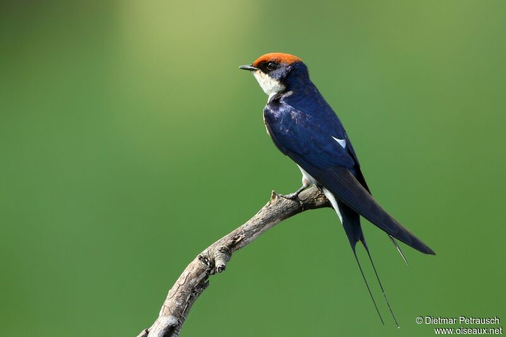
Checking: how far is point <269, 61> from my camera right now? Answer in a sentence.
I'd say 568 mm.
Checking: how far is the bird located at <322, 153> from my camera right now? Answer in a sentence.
I'd say 533 mm.
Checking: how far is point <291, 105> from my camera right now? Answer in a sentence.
I'd say 555 mm.
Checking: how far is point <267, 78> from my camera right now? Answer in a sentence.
I'd say 573 mm.
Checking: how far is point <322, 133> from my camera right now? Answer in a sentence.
I'd say 540 mm.
